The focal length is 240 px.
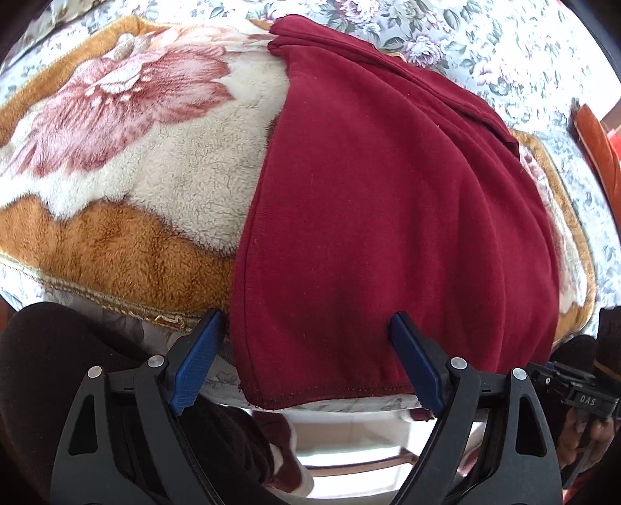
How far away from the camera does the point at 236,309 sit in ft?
0.320

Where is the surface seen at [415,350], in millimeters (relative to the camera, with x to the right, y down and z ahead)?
(42, 38, 82)

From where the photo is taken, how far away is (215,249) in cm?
11.4

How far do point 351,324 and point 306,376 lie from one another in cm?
3.2

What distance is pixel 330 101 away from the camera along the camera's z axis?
0.490ft

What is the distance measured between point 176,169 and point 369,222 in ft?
0.378

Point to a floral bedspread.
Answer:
(485, 47)

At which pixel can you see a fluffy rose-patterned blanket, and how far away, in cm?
[128, 163], 11.1 cm

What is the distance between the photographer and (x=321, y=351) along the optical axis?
102 mm

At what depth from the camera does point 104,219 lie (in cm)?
9.9

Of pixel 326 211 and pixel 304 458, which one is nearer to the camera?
pixel 326 211

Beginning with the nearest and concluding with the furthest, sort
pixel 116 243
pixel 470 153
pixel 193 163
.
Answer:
pixel 116 243 < pixel 193 163 < pixel 470 153

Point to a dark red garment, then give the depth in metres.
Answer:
(388, 218), 0.126 metres

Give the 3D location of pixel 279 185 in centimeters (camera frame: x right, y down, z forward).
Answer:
(-1.4, -3.5, 11.6)

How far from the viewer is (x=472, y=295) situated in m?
0.113

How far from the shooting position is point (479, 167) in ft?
0.555

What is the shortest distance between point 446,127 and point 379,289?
18.2 centimetres

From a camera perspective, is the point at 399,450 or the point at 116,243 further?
the point at 399,450

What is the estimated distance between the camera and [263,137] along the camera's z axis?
14.1cm

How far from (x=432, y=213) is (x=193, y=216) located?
137 mm
